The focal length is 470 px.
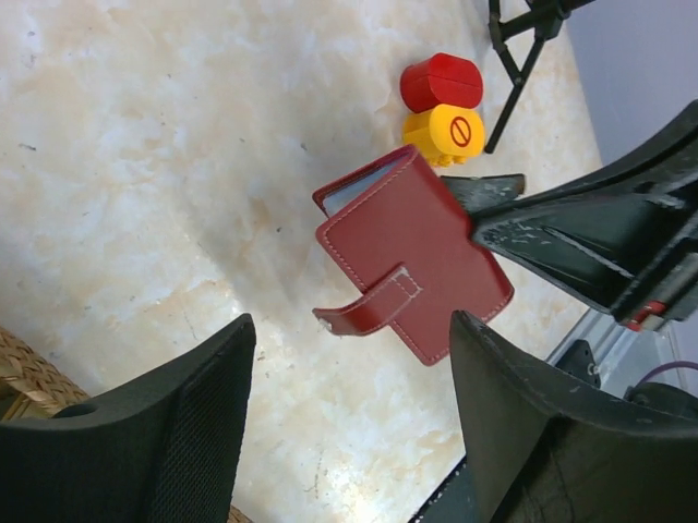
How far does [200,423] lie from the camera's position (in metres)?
0.087

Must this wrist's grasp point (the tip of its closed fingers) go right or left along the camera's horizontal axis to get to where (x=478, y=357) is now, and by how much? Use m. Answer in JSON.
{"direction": "right", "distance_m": 0.029}

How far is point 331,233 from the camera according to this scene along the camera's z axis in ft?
0.733

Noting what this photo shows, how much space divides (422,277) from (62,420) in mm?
190

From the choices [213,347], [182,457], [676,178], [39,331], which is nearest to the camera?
[182,457]

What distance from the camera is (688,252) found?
204 millimetres

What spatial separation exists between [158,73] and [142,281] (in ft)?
0.390

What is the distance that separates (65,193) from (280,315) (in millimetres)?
142

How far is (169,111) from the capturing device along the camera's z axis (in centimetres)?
27.2

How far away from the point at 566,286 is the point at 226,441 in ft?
0.636

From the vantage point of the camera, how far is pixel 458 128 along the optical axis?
14.43 inches

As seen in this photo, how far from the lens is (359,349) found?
1.160ft

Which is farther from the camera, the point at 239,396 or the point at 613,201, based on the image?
the point at 613,201

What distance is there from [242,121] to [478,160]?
8.93 inches

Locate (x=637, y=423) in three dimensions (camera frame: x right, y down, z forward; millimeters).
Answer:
(39, 22, 63)

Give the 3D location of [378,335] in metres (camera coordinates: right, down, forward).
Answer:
(0.023, 0.057, 0.364)

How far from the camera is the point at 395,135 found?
1.219 feet

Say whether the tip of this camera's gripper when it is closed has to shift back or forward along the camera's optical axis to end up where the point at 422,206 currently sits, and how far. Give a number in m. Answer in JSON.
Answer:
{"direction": "forward", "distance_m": 0.083}

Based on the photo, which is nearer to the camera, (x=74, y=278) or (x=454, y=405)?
(x=74, y=278)

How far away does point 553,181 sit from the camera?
1.643 ft

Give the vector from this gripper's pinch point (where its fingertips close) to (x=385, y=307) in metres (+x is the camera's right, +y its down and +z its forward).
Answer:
(0.016, 0.004, 0.084)

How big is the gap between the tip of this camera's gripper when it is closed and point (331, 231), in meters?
0.082

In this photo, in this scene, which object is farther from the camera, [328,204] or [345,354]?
[345,354]

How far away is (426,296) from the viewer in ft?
0.791

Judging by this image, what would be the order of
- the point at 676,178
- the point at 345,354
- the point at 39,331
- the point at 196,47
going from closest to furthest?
the point at 676,178 → the point at 39,331 → the point at 196,47 → the point at 345,354

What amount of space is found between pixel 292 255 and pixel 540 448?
0.842 feet

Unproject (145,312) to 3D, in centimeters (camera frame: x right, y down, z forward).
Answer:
(-11.4, 2.9, 26.6)
